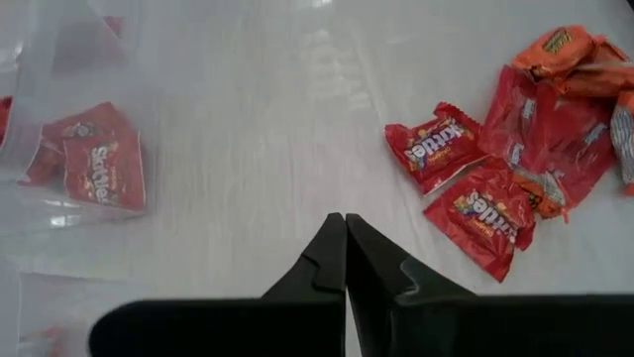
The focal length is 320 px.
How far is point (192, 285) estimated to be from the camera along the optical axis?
0.27 meters

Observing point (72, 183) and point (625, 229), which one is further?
point (72, 183)

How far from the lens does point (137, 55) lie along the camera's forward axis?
14.17 inches

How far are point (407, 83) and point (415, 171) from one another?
0.309ft

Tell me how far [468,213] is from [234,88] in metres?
0.25

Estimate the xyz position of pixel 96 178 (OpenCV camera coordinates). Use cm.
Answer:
(-19.9, 0.0, 28.8)

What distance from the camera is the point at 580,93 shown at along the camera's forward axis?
0.27 metres

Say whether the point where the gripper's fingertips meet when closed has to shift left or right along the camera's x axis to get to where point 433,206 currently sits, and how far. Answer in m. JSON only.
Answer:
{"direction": "right", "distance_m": 0.088}

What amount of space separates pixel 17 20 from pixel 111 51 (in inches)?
5.85

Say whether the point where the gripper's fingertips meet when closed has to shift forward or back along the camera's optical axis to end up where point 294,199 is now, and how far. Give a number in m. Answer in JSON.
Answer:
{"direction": "forward", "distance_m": 0.178}

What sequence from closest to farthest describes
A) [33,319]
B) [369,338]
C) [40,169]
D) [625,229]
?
[369,338] → [625,229] → [33,319] → [40,169]

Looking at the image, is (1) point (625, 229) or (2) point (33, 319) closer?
(1) point (625, 229)

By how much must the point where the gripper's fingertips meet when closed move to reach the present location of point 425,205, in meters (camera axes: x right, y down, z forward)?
(0.082, 0.005, 0.164)

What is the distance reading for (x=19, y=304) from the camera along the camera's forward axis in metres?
0.29

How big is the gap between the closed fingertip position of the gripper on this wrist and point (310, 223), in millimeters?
172

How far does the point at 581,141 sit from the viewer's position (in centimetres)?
26.6

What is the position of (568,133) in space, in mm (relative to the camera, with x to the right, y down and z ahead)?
(214, -38, 270)

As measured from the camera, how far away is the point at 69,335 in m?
0.27

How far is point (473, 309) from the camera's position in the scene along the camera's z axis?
0.121 feet

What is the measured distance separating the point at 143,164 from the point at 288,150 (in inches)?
5.78

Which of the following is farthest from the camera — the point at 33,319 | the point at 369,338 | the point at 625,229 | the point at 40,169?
the point at 40,169

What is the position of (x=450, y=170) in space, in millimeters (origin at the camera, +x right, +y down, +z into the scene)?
(111, -7, 264)

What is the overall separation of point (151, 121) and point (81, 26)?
0.577 feet

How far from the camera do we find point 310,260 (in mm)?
72

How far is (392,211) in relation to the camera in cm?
27.5

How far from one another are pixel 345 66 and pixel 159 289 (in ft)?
0.89
